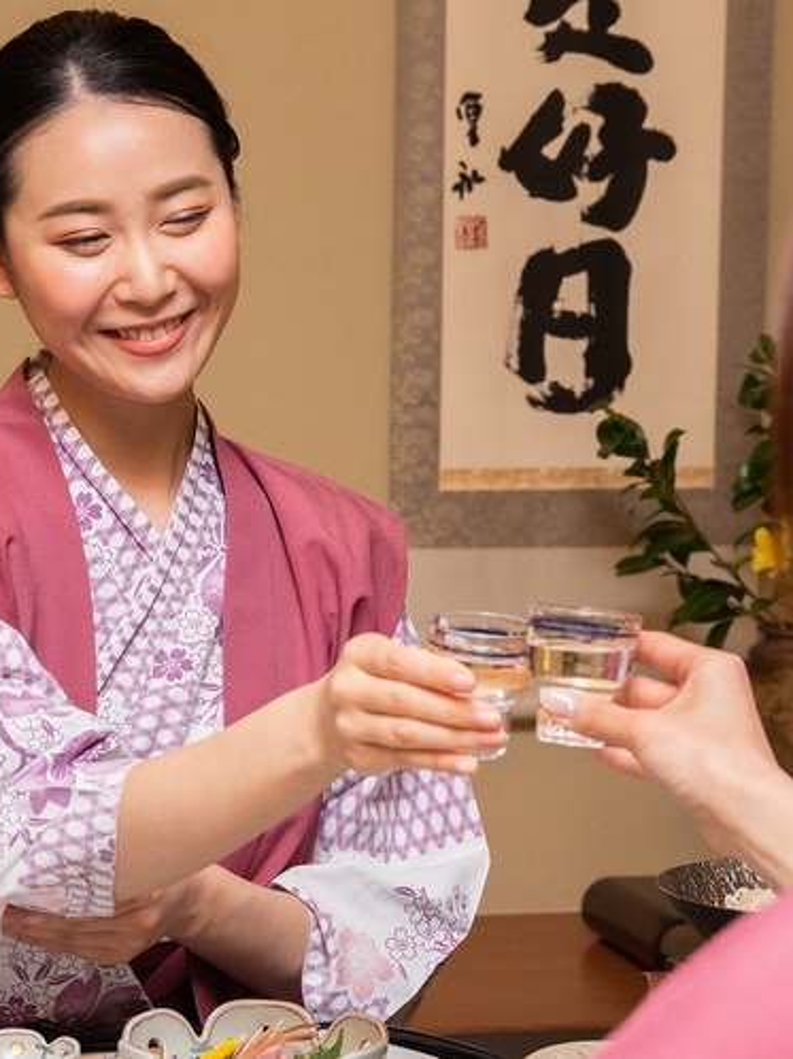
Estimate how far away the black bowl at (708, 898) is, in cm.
177.1
